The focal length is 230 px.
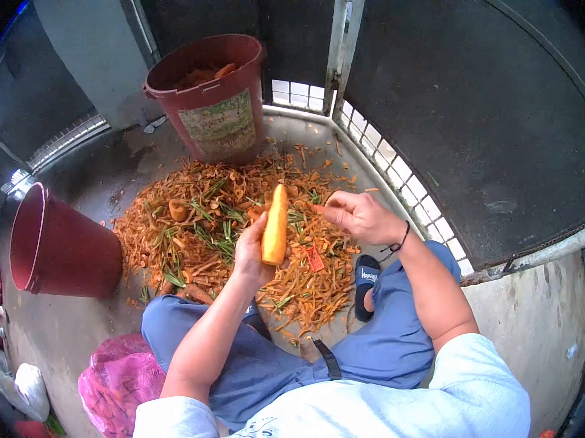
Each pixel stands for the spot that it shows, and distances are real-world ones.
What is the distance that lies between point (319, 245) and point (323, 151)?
0.49m

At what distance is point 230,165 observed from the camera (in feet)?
3.07

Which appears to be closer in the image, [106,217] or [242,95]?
[242,95]

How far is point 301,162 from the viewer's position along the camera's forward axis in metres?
1.03

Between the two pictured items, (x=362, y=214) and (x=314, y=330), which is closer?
(x=362, y=214)

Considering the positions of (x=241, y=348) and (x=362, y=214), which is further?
(x=241, y=348)

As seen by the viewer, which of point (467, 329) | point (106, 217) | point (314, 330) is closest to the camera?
point (467, 329)

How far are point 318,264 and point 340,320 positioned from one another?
247 millimetres

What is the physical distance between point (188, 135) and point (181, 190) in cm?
22.0

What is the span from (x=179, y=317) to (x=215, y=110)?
0.61 m

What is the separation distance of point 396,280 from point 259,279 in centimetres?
27.3

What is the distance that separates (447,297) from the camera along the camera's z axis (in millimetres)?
278

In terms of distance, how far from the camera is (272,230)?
1.251ft

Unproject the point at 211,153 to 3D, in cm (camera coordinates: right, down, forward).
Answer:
(-33.5, -27.2, 86.2)

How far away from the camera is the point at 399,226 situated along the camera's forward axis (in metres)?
0.32

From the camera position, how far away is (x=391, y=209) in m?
0.94

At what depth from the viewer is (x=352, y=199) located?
337 mm

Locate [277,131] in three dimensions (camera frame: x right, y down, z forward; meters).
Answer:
(-0.077, -0.457, 1.110)

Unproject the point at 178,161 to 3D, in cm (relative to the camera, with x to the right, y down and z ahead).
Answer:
(-60.1, -30.5, 105.0)

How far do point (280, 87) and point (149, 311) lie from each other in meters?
1.11

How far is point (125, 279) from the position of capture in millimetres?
804

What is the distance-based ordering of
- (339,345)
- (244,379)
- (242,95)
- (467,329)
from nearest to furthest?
(467,329) → (244,379) → (339,345) → (242,95)

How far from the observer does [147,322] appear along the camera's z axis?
1.128ft
